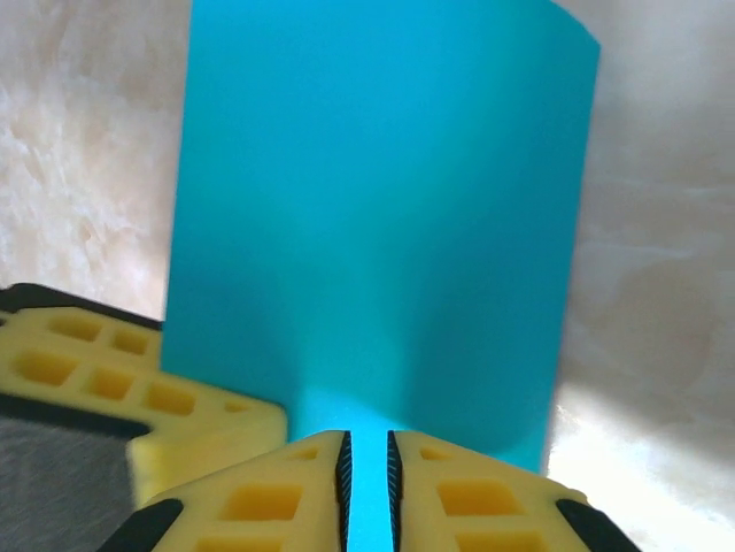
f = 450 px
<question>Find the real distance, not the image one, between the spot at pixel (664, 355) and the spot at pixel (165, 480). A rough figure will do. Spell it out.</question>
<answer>Ten centimetres.</answer>
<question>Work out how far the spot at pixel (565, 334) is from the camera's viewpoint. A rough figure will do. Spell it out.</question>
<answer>Eleven centimetres.</answer>
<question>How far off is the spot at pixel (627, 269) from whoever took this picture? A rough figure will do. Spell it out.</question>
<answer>Ten centimetres.</answer>
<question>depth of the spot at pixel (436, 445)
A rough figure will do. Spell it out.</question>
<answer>Eight centimetres.</answer>
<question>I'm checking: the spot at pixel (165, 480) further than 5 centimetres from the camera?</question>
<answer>Yep.</answer>
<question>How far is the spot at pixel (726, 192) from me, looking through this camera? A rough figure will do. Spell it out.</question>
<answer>Nine centimetres.</answer>
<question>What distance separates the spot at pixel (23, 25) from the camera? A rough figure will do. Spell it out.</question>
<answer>Twenty-four centimetres.</answer>
